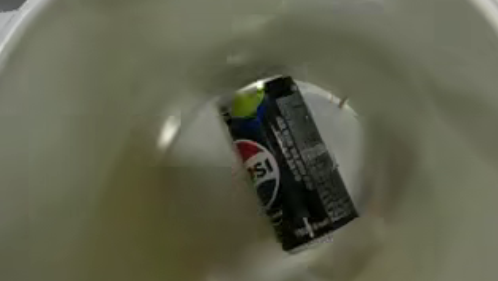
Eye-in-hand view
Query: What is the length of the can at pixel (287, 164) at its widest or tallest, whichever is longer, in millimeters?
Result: 104 mm
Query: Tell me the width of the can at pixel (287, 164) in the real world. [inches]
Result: 2.0 in
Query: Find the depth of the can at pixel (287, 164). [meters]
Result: 0.377 m
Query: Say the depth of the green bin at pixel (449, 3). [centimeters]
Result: 23.0 cm
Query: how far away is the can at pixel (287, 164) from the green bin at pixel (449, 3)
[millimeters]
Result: 174 mm
